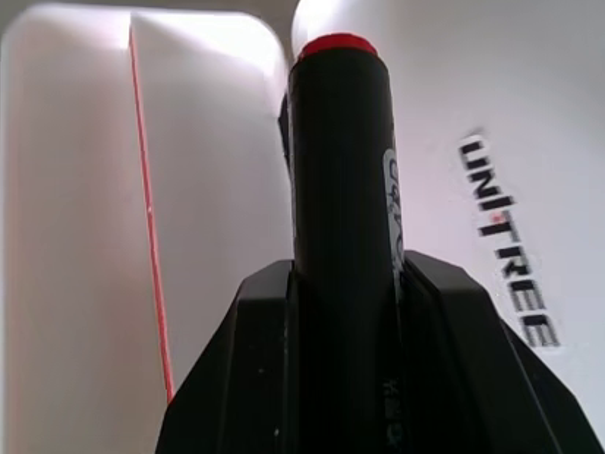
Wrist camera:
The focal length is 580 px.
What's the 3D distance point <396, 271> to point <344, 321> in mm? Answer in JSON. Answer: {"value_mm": 11}
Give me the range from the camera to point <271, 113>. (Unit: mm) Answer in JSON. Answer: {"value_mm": 207}
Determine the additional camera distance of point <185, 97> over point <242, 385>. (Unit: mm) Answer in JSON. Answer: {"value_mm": 134}
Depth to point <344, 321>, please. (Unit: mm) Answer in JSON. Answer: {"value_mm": 78}
